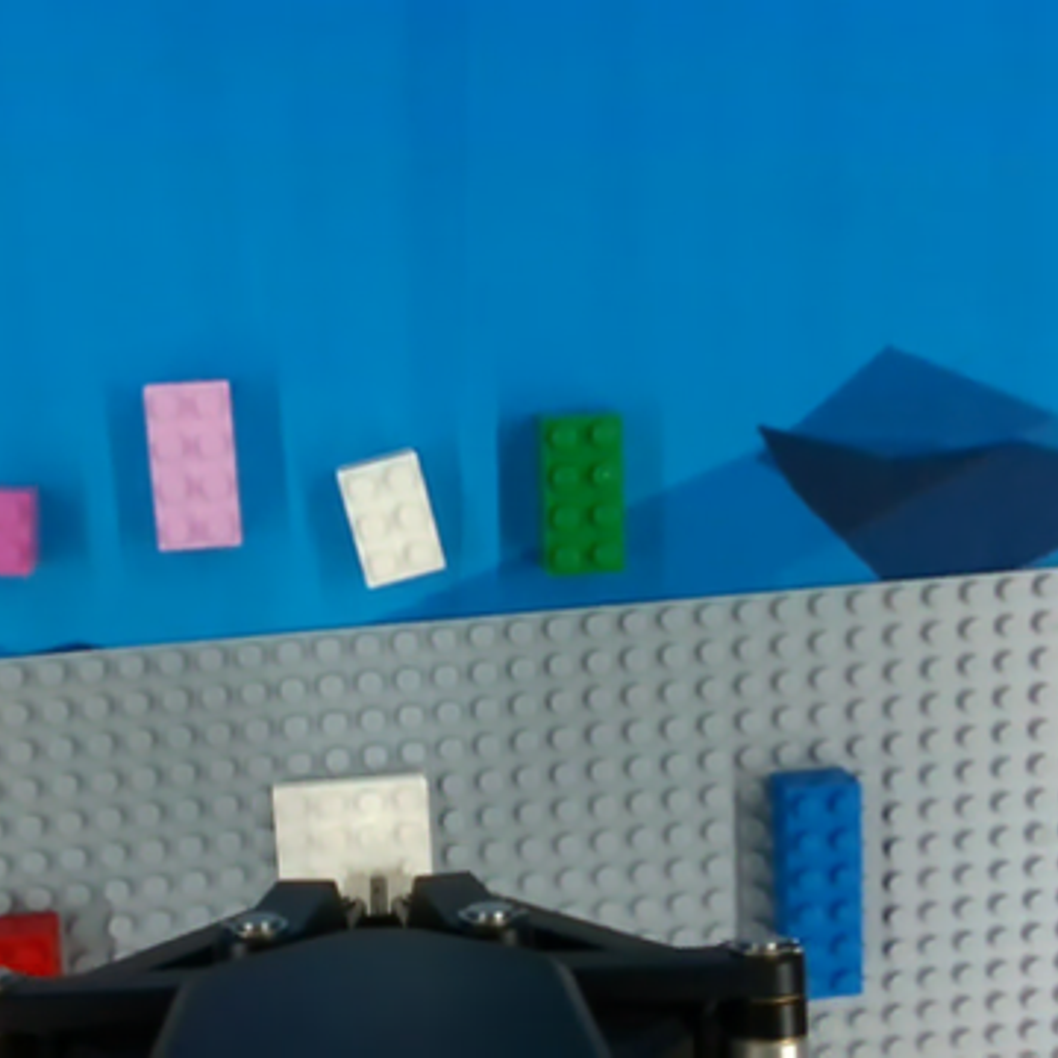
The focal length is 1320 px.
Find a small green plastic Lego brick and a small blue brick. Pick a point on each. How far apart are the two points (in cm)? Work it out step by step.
Small green plastic Lego brick: pixel (583, 439), depth ≈ 26.2 cm
Small blue brick: pixel (809, 794), depth ≈ 27.6 cm
Difference in the image plane ≈ 8.8 cm
Depth difference = 27.6 − 26.2 = 1.4 cm
Total distance = √(difference in the image plane² + depth difference²) = √(8.8² + 1.4²) = 8.9 cm
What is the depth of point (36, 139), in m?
0.252
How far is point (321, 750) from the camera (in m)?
0.278
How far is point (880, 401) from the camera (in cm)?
27.3
